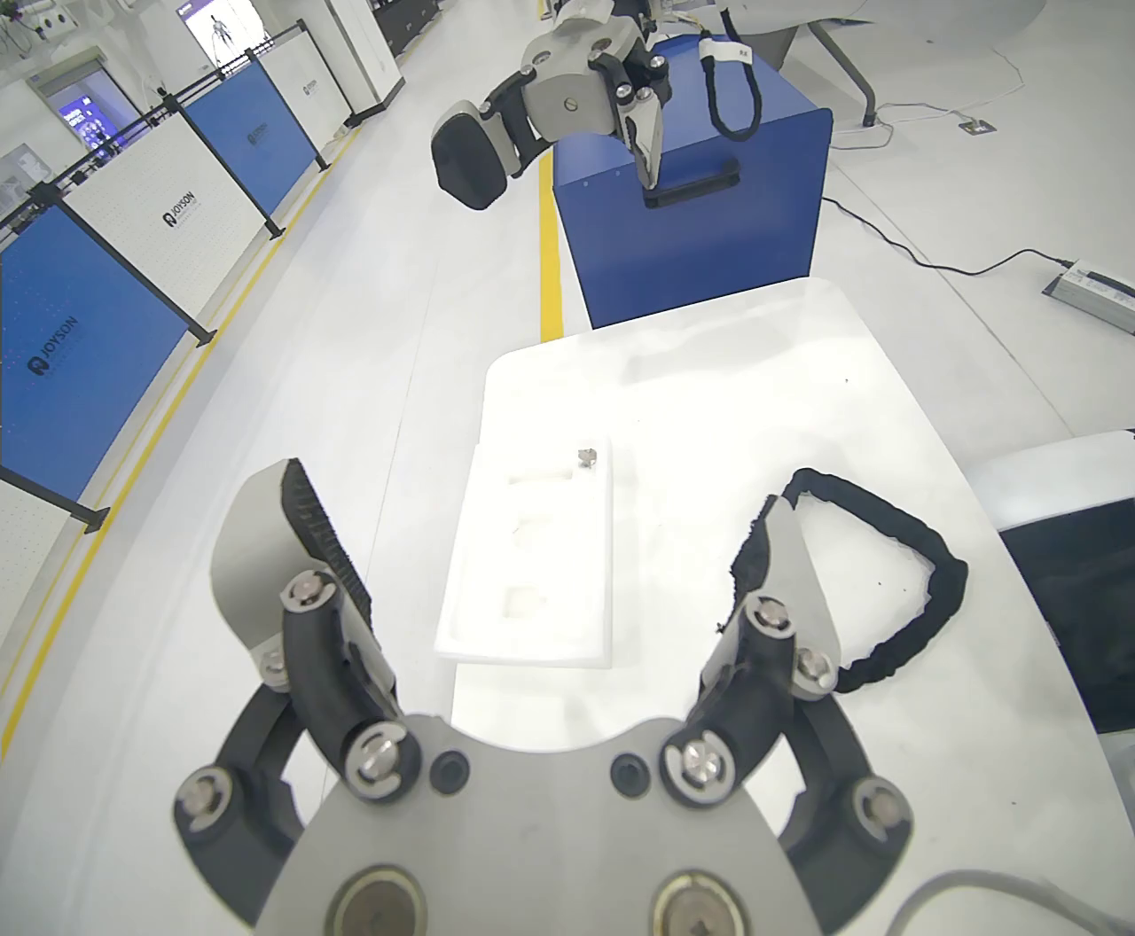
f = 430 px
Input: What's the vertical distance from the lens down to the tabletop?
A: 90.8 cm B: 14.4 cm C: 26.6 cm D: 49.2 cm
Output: D
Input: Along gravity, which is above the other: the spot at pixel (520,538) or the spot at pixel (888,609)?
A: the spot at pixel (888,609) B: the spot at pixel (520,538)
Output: B
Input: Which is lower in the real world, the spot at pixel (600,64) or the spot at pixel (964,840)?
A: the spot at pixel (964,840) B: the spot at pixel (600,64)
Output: A
